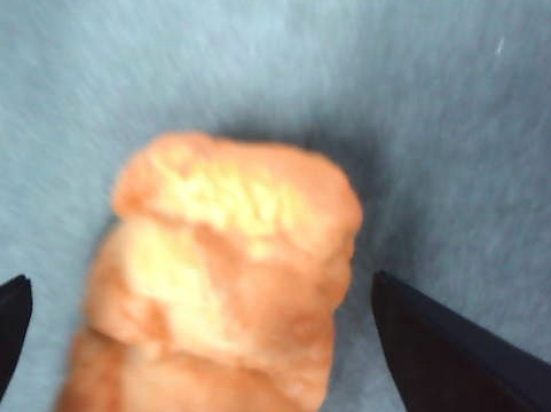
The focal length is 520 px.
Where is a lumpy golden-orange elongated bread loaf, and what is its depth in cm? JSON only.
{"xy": [221, 294], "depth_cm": 10.4}
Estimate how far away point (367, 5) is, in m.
0.15
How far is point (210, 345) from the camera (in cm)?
10.3
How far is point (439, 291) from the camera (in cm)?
13.4
